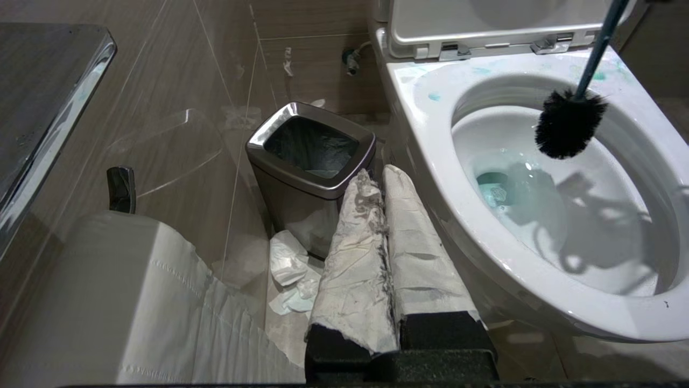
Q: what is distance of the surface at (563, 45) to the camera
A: 62.1 cm
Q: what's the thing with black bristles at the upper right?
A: It's a toilet brush with a dark bluish handle.
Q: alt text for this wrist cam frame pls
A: A robot gripper with wrapped fingers works in a tiled bathroom beside an open toilet, with a brush held over the bowl and a small bin nearby.
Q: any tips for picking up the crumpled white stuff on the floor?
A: Pinch it gently from above, since it looks like soft tissue that could tear, and avoid knocking the bin next to it.
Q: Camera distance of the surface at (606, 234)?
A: 53.5 cm
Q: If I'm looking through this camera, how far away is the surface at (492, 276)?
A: 42.9 cm
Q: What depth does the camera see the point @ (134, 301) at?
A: 18.4 cm
